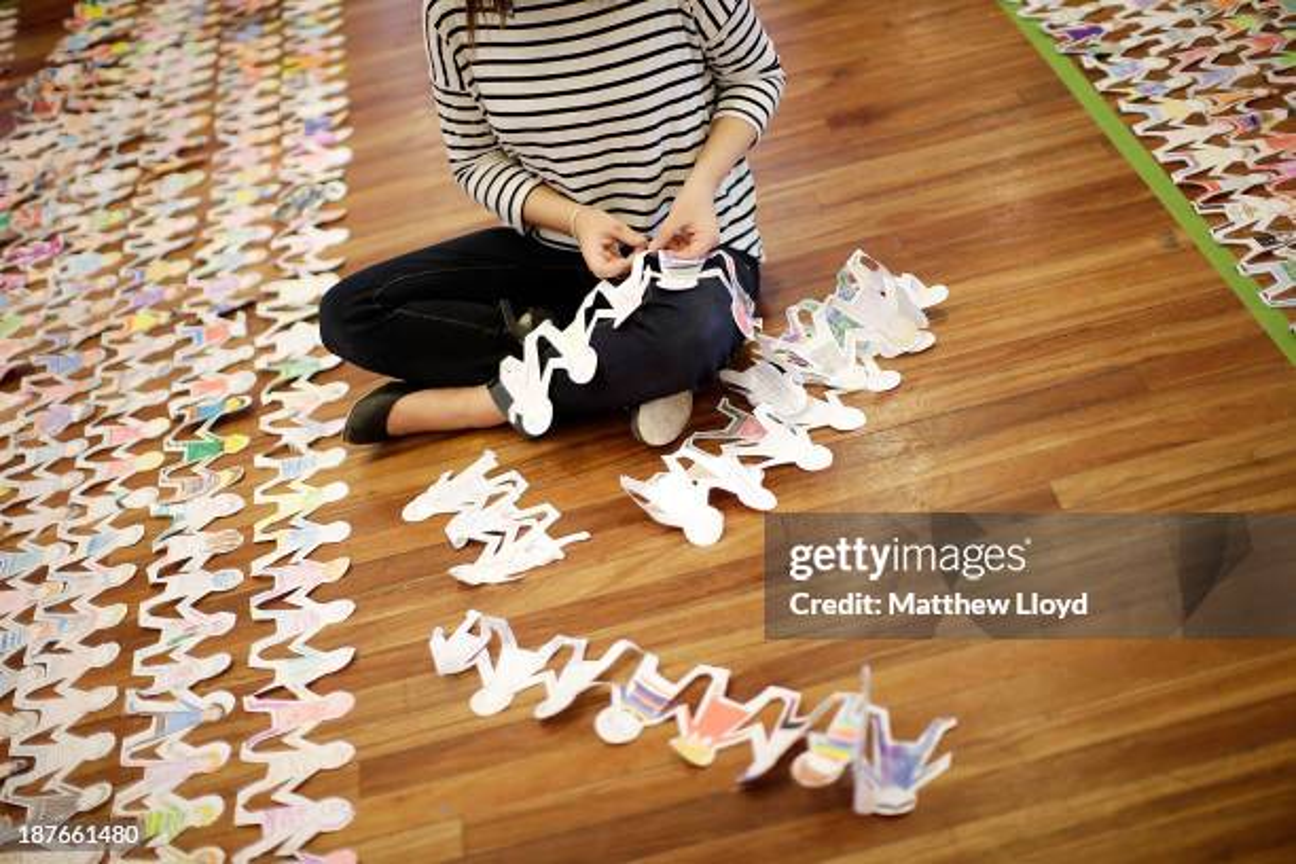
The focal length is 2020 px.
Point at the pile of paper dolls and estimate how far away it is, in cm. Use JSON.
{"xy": [702, 710], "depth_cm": 253.0}
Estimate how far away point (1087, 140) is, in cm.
327.7
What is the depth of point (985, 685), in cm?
249.8
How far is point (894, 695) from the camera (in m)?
2.512
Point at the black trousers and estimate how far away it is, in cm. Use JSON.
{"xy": [524, 276], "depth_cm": 305.4}
